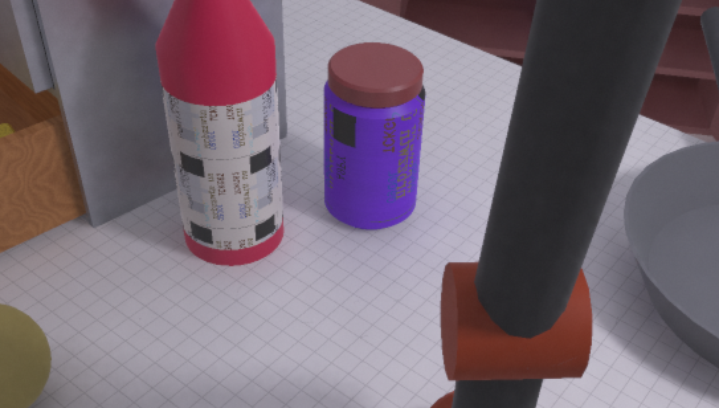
> Give me the direct distance from the jar at [372, 134] to the spot at pixel [129, 41].
Around 16.7 centimeters.
> Tell me if the jar at [372, 134] is beyond 30 centimeters from the camera.
Yes.
> distance camera the spot at pixel [718, 131]
Around 189.5 centimeters.
> Work out how far the bottle at [221, 107] is from the camera's viewpoint.
Around 49.8 centimeters.
> Of the two, the spot at pixel [47, 146] and the spot at pixel [677, 1], which one is farther back?
The spot at pixel [47, 146].
> Estimate the camera's range to the spot at pixel [187, 151].
Around 52.4 centimeters.
> Need to know the nearer one: the spot at pixel [449, 346] or the spot at pixel [711, 224].
The spot at pixel [449, 346].
